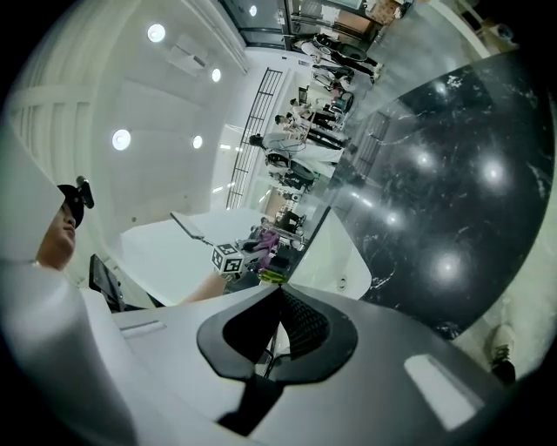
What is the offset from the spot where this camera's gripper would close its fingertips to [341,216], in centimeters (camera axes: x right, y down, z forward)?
(14.9, -6.4, 18.3)

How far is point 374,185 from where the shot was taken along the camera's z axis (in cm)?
19.2

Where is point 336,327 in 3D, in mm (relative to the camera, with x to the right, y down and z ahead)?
(27, 51, 51)

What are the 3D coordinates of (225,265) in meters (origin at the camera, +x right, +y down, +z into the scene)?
(-0.158, 0.127, 0.358)

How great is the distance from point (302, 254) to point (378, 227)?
389 millimetres

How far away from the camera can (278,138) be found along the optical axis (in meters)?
1.788

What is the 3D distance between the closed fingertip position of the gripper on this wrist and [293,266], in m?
0.493

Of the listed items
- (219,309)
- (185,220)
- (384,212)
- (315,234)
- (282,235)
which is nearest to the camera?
(219,309)

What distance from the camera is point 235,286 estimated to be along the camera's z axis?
130.9 centimetres

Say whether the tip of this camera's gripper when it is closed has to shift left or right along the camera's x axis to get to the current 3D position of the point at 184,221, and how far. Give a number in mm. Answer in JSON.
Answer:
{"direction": "left", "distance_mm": 1037}

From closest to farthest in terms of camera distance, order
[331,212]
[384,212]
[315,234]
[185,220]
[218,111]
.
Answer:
1. [384,212]
2. [331,212]
3. [315,234]
4. [185,220]
5. [218,111]

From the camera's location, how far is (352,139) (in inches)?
14.00

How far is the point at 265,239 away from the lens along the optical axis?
1.619ft

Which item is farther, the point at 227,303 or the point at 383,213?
the point at 383,213

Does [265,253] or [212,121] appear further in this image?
[212,121]

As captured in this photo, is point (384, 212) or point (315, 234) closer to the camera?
point (384, 212)

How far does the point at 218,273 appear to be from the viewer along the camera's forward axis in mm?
390

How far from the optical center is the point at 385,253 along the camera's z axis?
0.419ft

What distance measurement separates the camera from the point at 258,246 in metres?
0.479

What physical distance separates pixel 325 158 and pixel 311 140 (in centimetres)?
50.5

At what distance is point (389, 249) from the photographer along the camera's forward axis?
0.410ft

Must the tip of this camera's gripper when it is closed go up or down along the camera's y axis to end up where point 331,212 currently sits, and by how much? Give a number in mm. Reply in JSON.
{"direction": "up", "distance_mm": 81}

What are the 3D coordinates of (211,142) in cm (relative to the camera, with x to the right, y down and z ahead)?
(-298.5, -345.2, 490.1)

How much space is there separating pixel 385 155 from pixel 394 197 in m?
0.093

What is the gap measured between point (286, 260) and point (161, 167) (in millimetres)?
5029

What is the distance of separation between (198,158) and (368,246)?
20.991 feet

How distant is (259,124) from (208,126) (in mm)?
2138
